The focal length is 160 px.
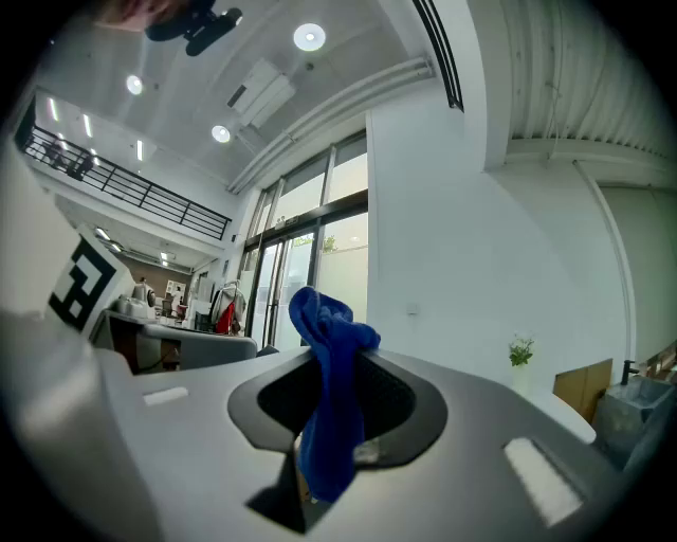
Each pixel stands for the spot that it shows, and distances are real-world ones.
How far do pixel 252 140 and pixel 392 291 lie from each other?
14.811 feet

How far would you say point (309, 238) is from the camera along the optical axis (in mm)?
2342

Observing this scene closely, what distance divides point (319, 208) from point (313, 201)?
1.154ft

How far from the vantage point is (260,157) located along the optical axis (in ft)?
10.38

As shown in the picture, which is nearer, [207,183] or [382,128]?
[382,128]

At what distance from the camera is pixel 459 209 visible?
105.4 cm

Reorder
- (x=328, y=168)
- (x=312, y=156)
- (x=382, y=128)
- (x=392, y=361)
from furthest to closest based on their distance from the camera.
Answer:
1. (x=312, y=156)
2. (x=328, y=168)
3. (x=382, y=128)
4. (x=392, y=361)

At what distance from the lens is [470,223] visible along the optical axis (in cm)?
99.1

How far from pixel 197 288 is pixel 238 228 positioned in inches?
73.13

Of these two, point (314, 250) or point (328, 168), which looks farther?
point (328, 168)

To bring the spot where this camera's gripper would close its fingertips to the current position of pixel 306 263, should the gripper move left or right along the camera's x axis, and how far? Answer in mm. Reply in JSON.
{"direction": "left", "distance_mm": 469}

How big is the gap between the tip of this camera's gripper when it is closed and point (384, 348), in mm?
1192

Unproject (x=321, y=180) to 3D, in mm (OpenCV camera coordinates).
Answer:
(-337, -1545, 2631)

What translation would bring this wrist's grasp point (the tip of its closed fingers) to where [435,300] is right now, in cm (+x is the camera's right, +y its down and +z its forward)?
(67.4, 17.5, 91.2)

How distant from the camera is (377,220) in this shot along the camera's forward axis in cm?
143.7

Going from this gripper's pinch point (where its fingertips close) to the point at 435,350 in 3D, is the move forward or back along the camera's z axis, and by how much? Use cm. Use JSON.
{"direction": "forward", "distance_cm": 81.2}

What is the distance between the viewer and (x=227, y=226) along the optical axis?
391.1 cm

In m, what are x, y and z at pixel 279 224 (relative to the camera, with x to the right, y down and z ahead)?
(-1.083, -0.767, 2.732)

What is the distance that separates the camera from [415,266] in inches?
45.50

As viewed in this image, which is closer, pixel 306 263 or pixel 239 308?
pixel 306 263

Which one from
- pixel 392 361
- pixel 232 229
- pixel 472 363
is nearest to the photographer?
pixel 392 361

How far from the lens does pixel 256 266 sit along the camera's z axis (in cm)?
286.3

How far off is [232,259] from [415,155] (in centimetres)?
381.9

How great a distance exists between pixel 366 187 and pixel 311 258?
1206 millimetres

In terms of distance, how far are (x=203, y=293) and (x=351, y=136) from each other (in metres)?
4.71

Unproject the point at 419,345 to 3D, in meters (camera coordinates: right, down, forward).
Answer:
(0.551, 0.543, 0.986)

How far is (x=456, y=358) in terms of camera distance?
829mm
